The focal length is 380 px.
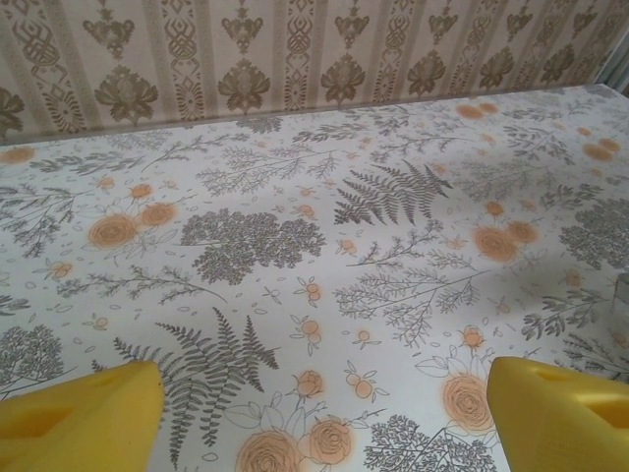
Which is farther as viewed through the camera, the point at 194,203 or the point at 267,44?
the point at 267,44

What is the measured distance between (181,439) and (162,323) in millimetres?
87

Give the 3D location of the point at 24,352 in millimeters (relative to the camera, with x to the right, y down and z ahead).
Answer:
(-205, 81, 264)

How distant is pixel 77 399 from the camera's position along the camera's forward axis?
72 millimetres

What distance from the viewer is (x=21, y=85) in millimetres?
410

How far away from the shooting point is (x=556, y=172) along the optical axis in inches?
19.19

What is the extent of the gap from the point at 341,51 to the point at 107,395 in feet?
1.721

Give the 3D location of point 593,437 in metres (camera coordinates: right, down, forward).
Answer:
(0.044, 0.032, 0.060)

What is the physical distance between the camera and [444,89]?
0.625m

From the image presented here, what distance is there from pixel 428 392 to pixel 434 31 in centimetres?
49.1

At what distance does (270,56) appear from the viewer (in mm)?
483

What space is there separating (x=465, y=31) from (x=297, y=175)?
1.180ft

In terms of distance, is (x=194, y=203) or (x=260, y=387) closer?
(x=260, y=387)

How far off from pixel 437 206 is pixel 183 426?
318 mm

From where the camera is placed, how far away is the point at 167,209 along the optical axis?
1.212ft

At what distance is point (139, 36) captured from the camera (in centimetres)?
41.7

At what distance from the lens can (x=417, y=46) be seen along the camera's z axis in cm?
54.8

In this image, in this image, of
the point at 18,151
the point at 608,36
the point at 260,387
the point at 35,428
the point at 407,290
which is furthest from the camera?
the point at 608,36

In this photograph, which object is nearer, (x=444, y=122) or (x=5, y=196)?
(x=5, y=196)

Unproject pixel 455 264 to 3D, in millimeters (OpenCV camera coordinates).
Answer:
(131, 26, 364)

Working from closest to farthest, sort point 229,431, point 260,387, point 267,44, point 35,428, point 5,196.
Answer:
point 35,428
point 229,431
point 260,387
point 5,196
point 267,44

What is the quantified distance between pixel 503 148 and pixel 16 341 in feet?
1.825

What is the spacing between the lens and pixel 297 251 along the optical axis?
0.353m
